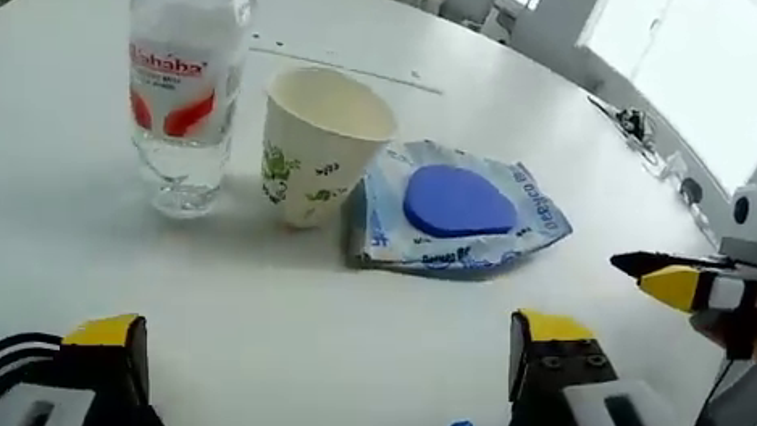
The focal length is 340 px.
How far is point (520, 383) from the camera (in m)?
0.075
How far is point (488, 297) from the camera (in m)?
0.211
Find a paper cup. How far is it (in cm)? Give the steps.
Location: (305, 96)
Endpoints: (267, 196), (353, 81)
Apparent size = √((353 − 267)² + (196 − 81)²) = 144 px
True size ≈ 8.5 cm
Depth = focal length × true size / apparent size = 340 × 8.5 / 144 = 20.1 cm
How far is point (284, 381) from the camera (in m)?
0.139
